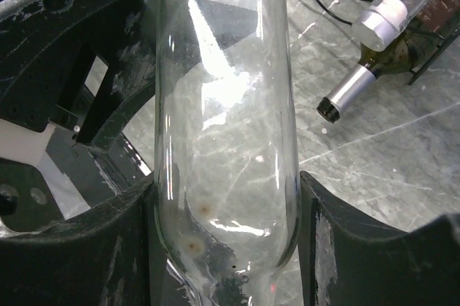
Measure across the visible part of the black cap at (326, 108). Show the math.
Actual span ≈ 2.8 cm
Opposite edges: (320, 102), (337, 120)
Span in the image = sqrt((337 - 320)^2 + (120 - 102)^2) = 25 px
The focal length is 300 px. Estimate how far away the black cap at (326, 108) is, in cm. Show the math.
Distance = focal length * actual span / span in the image = 300 * 2.8 / 25 = 33.6 cm
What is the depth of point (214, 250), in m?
0.10
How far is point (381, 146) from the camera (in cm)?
38.0
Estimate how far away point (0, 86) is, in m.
0.10
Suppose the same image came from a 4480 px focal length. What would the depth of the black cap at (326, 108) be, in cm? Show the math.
Distance = focal length * actual span / span in the image = 4480 * 2.8 / 25 = 501.8 cm
